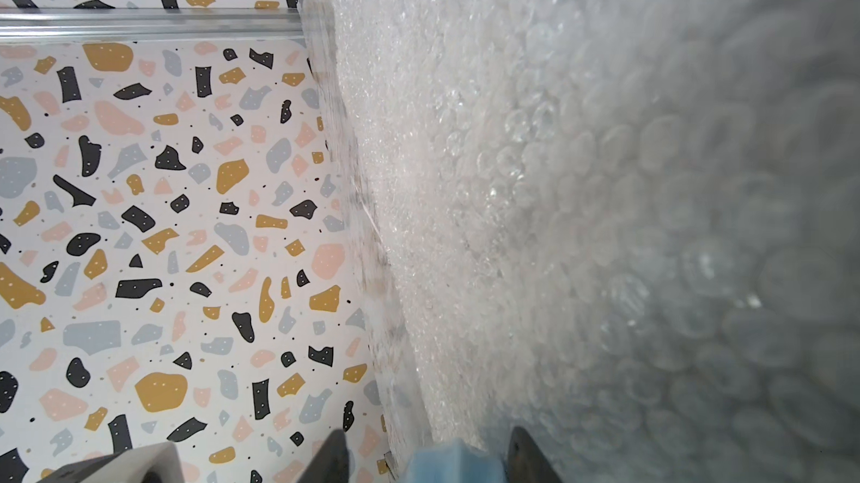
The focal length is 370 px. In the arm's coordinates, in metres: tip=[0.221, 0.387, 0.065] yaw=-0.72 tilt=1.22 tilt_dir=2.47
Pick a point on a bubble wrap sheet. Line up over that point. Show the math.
Bubble wrap sheet: at (644, 113)
Spot straight below the gripper: (582, 393)
Gap right in the image ≈ -0.003 m
Gap up in the image ≈ 0.076 m
Image right, in the arm's axes = (cos(yaw), sin(yaw)) = (cos(-0.72), sin(-0.72)) = (0.752, -0.659)
Image up, in the arm's axes = (-sin(yaw), cos(yaw)) = (0.659, 0.752)
Move = gap right × image right + gap up × image up = -0.003 × (0.752, -0.659) + 0.076 × (0.659, 0.752) = (0.048, 0.059) m
New position = tip + move = (0.221, 0.387) + (0.048, 0.059) = (0.269, 0.446) m
Length of the move = √(0.048² + 0.059²) = 0.076 m
Lined up already (within 0.02 m)? 0.076 ≥ 0.02, so no
